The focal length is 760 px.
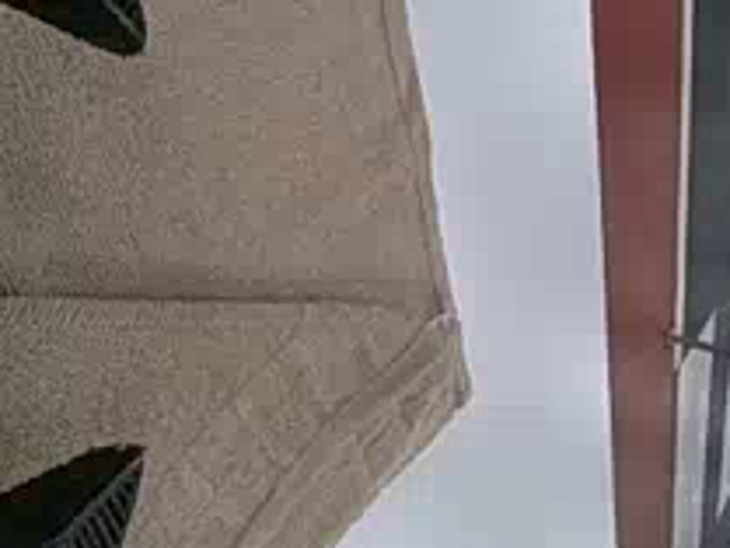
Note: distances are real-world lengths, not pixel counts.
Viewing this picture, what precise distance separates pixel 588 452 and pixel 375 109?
0.418 metres

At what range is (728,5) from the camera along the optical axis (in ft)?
10.212

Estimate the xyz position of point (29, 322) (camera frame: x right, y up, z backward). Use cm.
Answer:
(-9.8, -1.4, -23.5)

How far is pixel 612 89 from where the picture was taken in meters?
2.422

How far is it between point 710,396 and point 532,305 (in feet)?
14.414

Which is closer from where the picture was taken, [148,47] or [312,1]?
[148,47]

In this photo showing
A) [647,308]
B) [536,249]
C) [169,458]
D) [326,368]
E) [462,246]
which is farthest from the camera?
[647,308]

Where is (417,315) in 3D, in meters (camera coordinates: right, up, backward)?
(0.028, -0.021, -0.388)

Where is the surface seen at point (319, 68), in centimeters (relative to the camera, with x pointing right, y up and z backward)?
(-1.7, 8.2, -30.1)

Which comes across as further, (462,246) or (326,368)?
(462,246)

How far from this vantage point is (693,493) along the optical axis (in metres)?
4.524

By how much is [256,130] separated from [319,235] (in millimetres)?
58

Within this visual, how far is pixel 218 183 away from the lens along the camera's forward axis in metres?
0.278

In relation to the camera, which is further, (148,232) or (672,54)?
(672,54)

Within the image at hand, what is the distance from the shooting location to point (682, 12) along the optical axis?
273.6 centimetres

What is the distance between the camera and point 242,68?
0.275 m

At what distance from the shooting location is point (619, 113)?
2494mm

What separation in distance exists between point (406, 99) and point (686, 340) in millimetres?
3344

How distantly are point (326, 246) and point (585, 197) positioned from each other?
0.838ft

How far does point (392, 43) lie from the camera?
32.7 centimetres

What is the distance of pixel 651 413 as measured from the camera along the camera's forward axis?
350.9 centimetres

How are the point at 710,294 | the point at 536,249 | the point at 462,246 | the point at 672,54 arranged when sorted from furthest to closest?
the point at 710,294
the point at 672,54
the point at 536,249
the point at 462,246

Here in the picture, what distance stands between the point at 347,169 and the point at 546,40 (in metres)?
0.177
